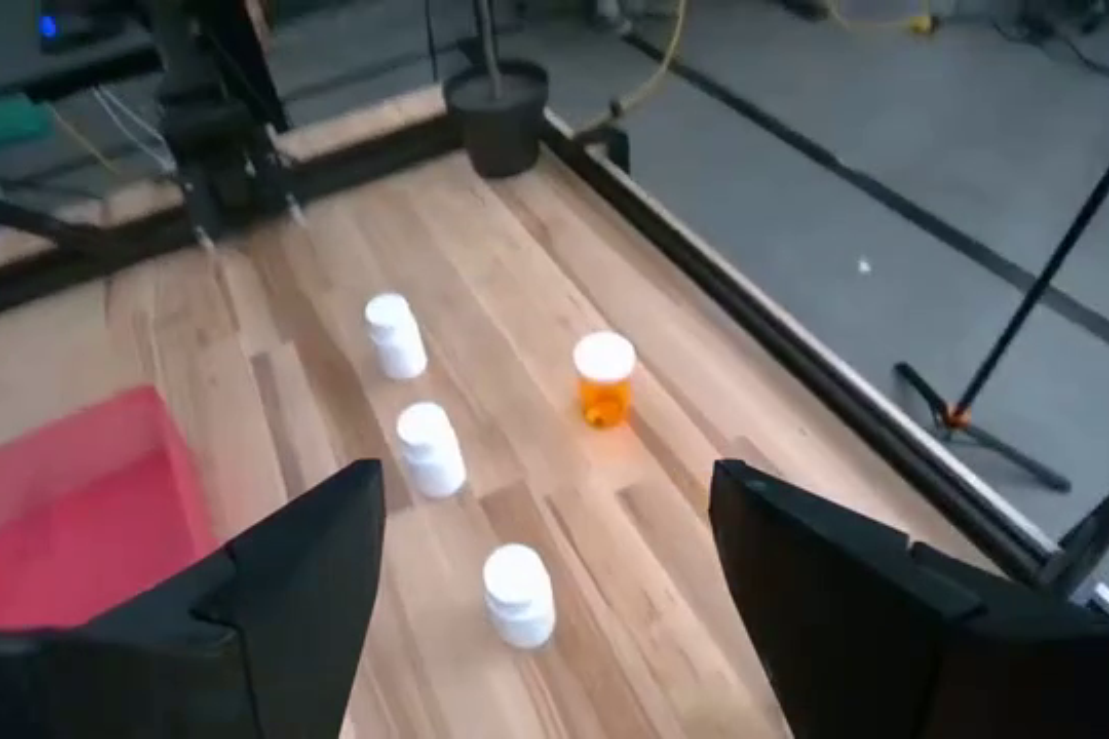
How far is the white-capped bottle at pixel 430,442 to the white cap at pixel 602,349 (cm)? roughly 14.6 cm
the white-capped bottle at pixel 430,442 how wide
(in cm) roughly 3.9 cm
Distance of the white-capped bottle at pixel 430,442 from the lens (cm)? roughly 45.9 cm
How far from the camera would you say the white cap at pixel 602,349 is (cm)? roughly 50.0 cm
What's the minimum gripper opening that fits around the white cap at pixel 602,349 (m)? roughly 0.045 m
